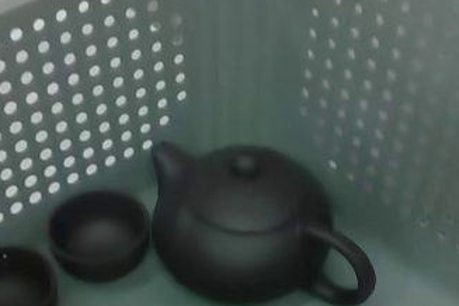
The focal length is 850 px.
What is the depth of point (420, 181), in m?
0.375
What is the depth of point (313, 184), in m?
0.399
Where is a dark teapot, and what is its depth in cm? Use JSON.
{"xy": [242, 216], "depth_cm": 37.6}
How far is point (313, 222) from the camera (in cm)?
38.0
